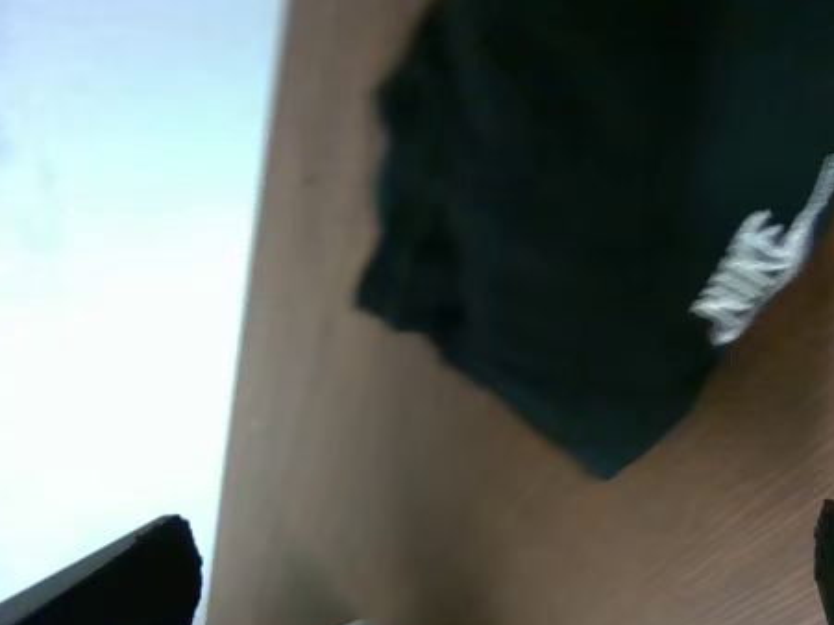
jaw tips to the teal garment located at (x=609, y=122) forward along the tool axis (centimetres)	7.6
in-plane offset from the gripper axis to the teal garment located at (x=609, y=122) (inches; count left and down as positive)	-1.2, -2.2
